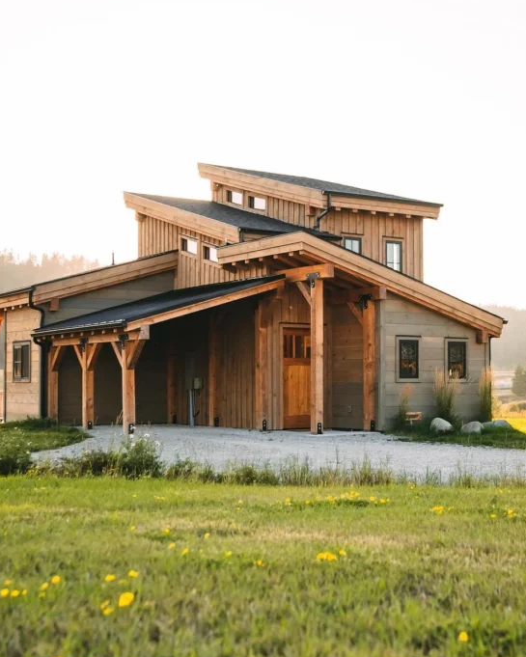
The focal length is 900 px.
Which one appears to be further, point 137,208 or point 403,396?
point 137,208

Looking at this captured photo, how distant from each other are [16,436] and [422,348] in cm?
1007

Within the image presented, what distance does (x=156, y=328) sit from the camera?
26026 millimetres

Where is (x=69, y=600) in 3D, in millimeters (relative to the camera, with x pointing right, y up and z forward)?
(-1021, -1430, 4774)

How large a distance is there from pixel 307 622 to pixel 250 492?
18.9ft

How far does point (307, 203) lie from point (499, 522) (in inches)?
735

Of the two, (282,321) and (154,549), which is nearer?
(154,549)

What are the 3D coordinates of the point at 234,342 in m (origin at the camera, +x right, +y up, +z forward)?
(-0.76, -0.35, 23.65)

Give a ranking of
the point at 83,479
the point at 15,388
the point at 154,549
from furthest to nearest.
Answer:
1. the point at 15,388
2. the point at 83,479
3. the point at 154,549

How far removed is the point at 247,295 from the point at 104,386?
20.4ft

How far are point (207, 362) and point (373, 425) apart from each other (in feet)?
17.4

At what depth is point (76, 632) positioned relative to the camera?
4239 mm

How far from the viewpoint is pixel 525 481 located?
39.7 ft

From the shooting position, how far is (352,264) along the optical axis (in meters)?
21.2

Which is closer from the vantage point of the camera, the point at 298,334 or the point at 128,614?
the point at 128,614

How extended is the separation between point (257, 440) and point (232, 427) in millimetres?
4049

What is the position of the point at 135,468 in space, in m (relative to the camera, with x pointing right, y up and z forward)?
(-1.79, -1.96, 12.68)

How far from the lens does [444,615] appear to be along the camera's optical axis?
4.63 metres

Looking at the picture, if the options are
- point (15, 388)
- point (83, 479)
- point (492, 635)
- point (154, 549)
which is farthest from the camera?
point (15, 388)

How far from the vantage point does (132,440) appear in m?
15.0

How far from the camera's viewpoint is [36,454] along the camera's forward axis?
15.9 m

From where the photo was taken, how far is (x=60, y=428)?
73.2 ft

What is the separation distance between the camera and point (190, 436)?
20308 mm
